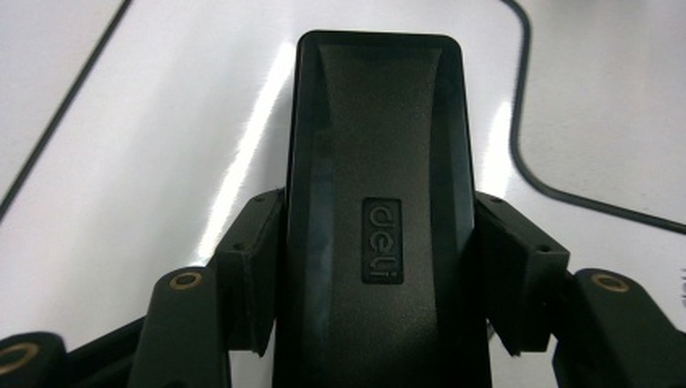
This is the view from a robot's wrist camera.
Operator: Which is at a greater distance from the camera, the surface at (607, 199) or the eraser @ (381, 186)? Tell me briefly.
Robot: Probably the surface at (607, 199).
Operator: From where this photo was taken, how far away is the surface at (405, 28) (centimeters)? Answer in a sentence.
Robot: I'd say 14.1 centimeters.
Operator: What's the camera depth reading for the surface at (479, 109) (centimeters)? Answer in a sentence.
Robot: The depth is 13.1 centimeters.
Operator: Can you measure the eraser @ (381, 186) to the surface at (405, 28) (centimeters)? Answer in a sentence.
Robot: They're about 9.0 centimeters apart.
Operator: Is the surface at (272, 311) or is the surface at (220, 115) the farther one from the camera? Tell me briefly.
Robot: Probably the surface at (220, 115).
